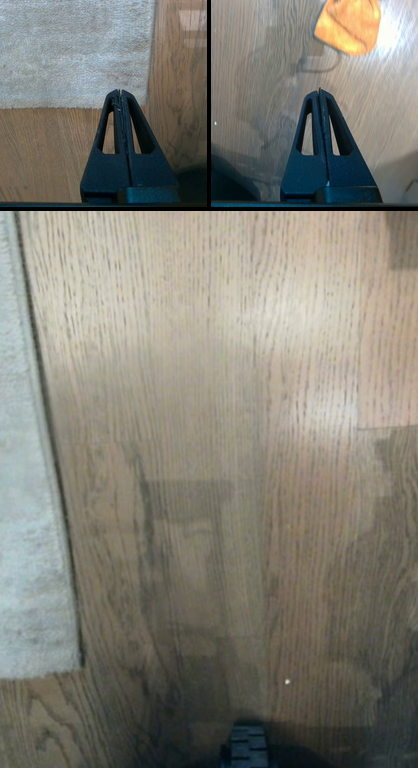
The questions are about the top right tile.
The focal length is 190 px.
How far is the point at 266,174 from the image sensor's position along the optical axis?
56.8 cm

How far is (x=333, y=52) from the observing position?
413 mm

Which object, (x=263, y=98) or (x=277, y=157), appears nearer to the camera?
(x=263, y=98)

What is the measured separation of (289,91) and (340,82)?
125mm

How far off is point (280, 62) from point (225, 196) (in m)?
0.384

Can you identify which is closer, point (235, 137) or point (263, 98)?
point (263, 98)

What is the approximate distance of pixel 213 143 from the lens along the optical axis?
1.757 feet

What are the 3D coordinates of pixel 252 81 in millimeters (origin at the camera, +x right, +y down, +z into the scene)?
(-156, -54, 449)

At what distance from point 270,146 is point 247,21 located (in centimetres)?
33.3

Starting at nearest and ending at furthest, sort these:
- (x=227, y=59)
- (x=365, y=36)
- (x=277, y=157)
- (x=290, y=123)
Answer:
(x=365, y=36), (x=227, y=59), (x=290, y=123), (x=277, y=157)

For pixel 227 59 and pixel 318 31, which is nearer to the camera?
pixel 318 31

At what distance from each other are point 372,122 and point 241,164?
408mm

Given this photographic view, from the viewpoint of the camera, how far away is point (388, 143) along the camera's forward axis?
50.1 centimetres

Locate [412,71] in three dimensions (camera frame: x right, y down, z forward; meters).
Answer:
(0.217, -0.072, 0.423)

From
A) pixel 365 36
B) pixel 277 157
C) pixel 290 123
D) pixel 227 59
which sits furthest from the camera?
pixel 277 157

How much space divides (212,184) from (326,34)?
1.571 ft

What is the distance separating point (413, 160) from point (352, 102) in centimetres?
24.8

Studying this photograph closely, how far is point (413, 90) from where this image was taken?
1.446 ft

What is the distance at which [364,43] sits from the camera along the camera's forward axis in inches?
15.09

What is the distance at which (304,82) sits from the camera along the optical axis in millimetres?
444

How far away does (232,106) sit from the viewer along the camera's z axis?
480 millimetres

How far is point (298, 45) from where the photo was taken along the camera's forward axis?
41.0cm

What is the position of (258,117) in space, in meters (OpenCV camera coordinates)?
(-0.154, 0.038, 0.489)
